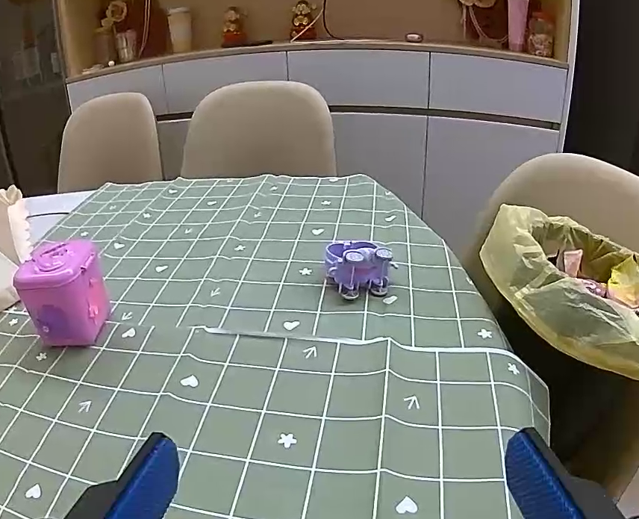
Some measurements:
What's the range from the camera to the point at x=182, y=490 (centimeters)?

~29.2 centimeters.

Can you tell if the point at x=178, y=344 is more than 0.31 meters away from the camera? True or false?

True.

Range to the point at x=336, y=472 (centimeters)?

~30.4 centimeters.

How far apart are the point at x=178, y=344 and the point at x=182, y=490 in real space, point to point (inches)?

~6.5 inches.

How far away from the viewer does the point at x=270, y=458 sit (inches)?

~12.5 inches.

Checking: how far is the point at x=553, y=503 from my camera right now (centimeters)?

~7.8 centimeters.

